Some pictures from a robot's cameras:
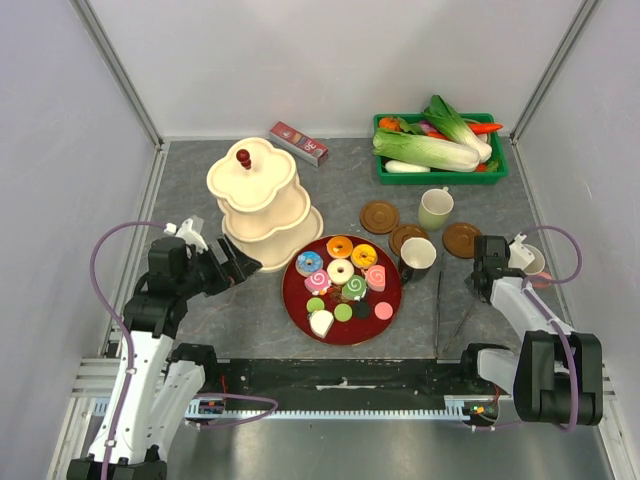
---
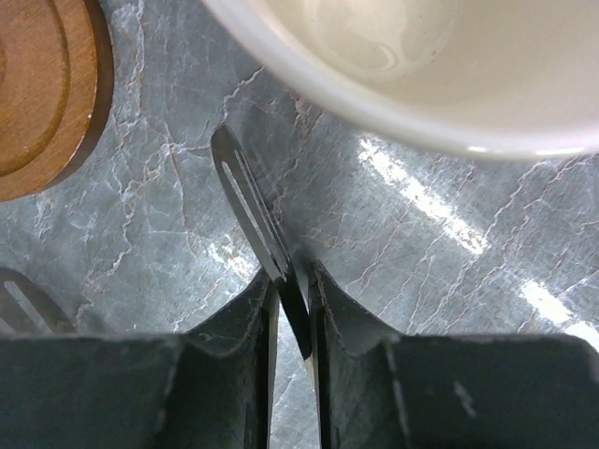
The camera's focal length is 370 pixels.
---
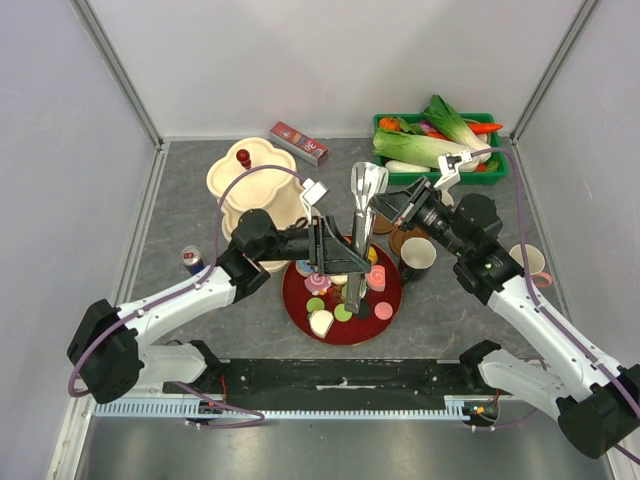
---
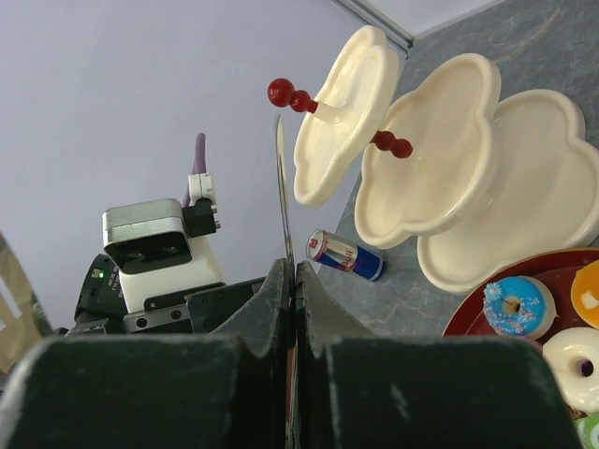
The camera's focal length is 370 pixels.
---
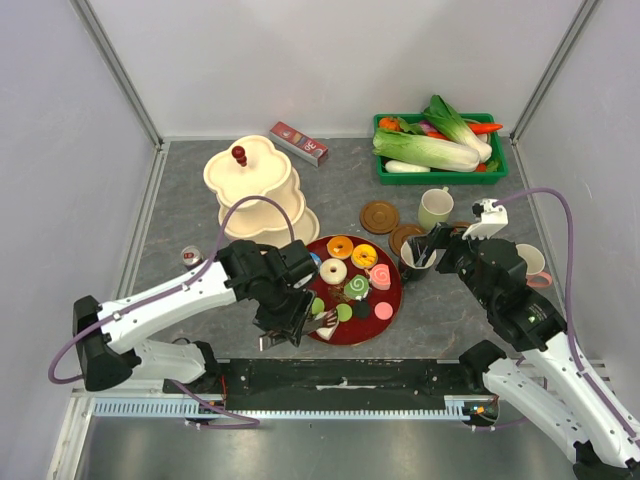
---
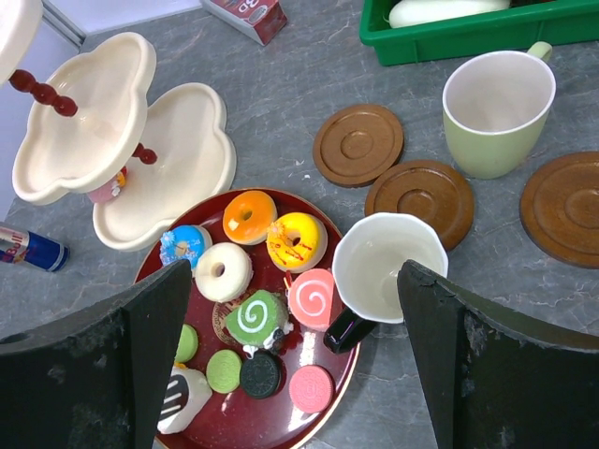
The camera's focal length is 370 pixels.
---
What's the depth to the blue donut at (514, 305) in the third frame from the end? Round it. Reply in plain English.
The camera is separated from the blue donut at (514, 305) in the third frame from the end by 38 centimeters.

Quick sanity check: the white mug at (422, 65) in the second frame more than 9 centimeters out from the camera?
yes

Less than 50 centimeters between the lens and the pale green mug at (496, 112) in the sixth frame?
yes

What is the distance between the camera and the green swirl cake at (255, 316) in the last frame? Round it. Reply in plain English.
The distance between the camera and the green swirl cake at (255, 316) in the last frame comes out to 38 centimeters.

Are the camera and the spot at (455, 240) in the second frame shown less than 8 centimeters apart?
no

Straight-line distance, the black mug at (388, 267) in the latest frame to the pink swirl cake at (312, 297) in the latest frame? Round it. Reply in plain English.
In the real scene, the black mug at (388, 267) in the latest frame and the pink swirl cake at (312, 297) in the latest frame are separated by 8 centimeters, point to point.

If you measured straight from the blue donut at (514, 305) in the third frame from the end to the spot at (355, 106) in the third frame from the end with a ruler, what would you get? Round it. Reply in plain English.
The direct distance between the blue donut at (514, 305) in the third frame from the end and the spot at (355, 106) in the third frame from the end works out to 26 centimeters.

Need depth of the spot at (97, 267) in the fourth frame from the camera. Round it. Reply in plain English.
The camera depth at the spot at (97, 267) in the fourth frame is 28 centimeters.

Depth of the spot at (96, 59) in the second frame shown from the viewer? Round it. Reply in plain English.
The distance between the camera and the spot at (96, 59) in the second frame shown comes out to 12 centimeters.

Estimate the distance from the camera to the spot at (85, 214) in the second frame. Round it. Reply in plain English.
In camera coordinates, the spot at (85, 214) in the second frame has a depth of 15 centimeters.

